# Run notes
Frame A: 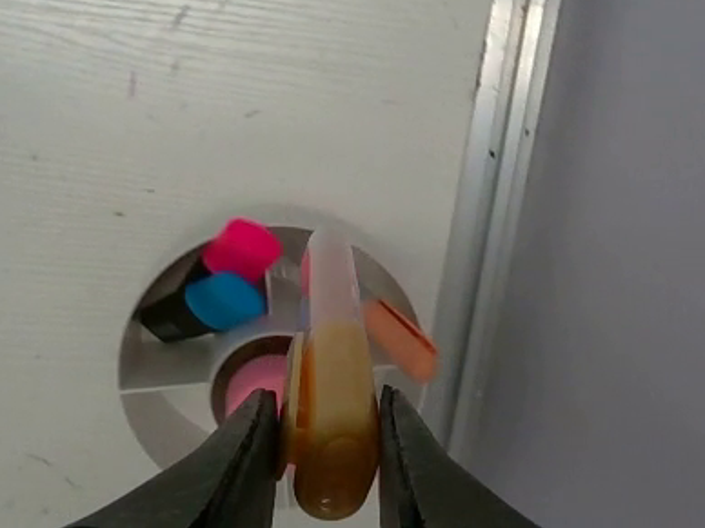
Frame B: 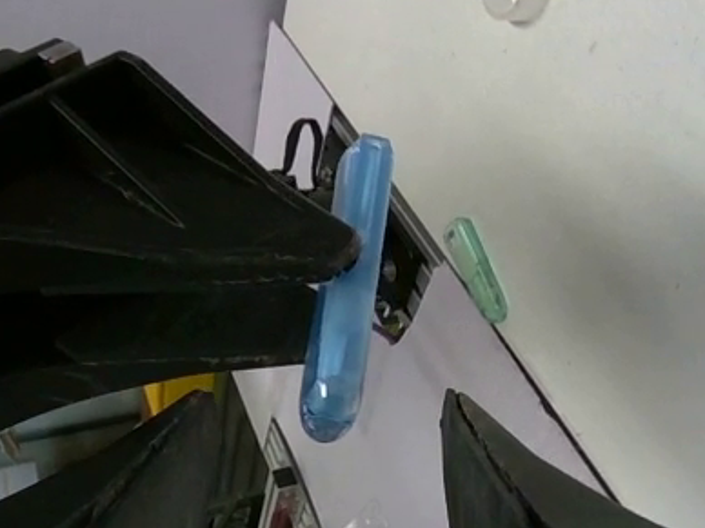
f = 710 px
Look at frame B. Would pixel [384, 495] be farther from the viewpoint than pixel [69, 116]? yes
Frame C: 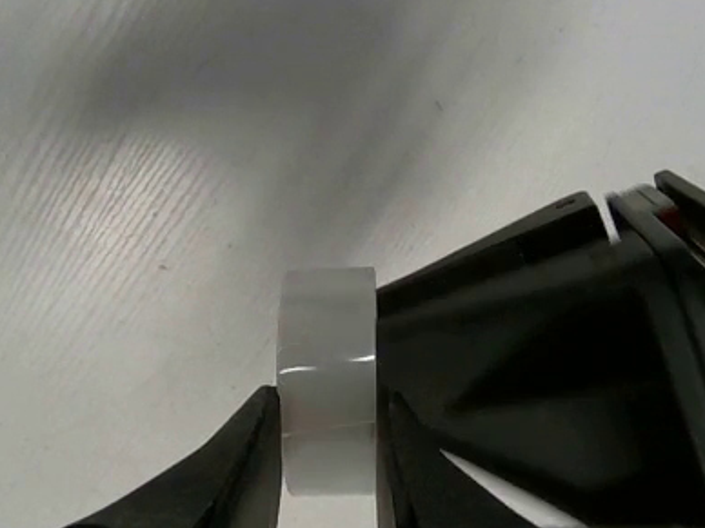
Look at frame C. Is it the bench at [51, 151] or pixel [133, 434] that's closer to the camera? The nearer one is the bench at [51, 151].
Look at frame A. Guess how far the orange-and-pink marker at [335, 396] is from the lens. 0.131 m from the camera.
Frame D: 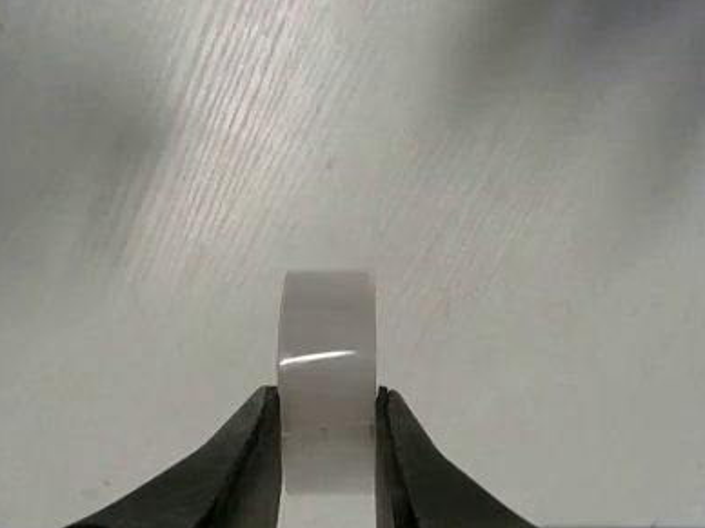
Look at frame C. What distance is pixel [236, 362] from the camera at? 0.335 m or so.
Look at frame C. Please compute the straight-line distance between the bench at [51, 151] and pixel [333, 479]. approx 0.182 m
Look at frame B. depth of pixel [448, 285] I'd estimate 0.572 m.
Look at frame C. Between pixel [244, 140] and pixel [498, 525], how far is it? 0.243 m
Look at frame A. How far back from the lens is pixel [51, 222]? Pixel [51, 222] sits about 0.399 m away.
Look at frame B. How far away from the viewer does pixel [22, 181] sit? Depth: 0.169 m.
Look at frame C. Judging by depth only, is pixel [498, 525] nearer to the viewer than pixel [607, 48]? yes
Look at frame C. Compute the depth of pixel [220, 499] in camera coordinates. 0.086 m or so.
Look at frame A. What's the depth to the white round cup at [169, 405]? About 0.382 m from the camera.
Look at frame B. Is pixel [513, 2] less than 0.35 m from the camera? no
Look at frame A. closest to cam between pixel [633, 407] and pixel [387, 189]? Pixel [633, 407] is closer to the camera.
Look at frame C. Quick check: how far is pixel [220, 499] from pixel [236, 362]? Straight line: 0.253 m.
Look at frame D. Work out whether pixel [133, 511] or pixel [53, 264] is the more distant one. The more distant is pixel [53, 264].
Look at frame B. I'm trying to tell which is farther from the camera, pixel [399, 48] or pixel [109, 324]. Pixel [399, 48], it's more distant.
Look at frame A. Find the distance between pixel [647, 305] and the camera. Pixel [647, 305] sits about 0.337 m away.
